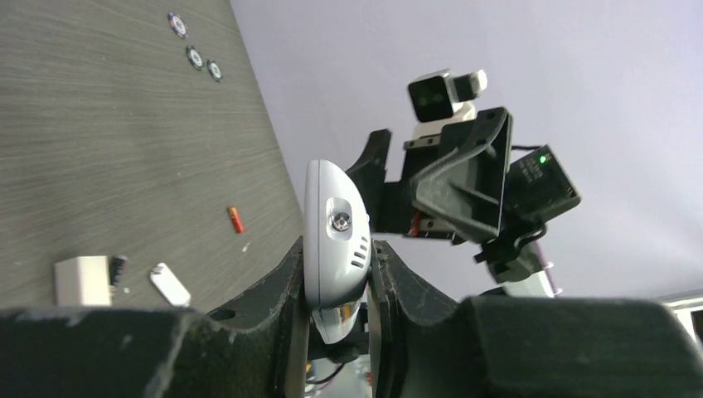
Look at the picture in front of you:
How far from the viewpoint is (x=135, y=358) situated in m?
0.030

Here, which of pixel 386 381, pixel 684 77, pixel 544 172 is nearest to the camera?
pixel 386 381

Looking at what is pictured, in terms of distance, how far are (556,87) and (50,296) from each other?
87.9 centimetres

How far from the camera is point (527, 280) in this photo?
433mm

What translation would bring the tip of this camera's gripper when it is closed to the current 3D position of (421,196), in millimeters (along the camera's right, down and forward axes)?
(45, -21, 64)

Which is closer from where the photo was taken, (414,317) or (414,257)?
(414,317)

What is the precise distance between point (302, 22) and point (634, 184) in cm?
81.1

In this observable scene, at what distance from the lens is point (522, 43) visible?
744 mm

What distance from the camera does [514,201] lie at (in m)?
0.333

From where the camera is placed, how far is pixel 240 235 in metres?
0.577

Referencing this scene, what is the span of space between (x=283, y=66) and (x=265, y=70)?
45 millimetres

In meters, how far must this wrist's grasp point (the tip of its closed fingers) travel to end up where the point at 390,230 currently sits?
0.169

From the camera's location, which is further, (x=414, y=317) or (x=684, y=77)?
(x=684, y=77)

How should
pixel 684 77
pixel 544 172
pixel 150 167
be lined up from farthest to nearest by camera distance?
pixel 684 77 → pixel 150 167 → pixel 544 172

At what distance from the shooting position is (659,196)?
0.761 m

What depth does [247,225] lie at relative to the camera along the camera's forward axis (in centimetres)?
60.4

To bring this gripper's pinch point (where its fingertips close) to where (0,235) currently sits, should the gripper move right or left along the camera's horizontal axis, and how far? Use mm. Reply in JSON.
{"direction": "left", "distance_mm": 259}

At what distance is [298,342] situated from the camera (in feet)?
0.280

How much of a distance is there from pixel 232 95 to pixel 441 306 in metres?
0.687

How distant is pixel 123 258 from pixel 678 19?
3.325ft

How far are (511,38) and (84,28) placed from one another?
2.419 feet

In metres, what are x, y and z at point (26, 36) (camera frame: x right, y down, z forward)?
(-0.298, -0.149, 0.326)

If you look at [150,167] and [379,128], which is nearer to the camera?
[150,167]

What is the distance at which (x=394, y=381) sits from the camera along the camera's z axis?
7.6 cm

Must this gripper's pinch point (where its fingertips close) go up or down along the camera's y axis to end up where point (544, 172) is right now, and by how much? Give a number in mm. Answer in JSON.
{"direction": "up", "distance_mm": 43}

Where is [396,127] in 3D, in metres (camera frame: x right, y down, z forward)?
(0.103, -0.166, 0.818)

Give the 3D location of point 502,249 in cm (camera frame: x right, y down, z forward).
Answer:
(15.9, 5.3, 37.6)
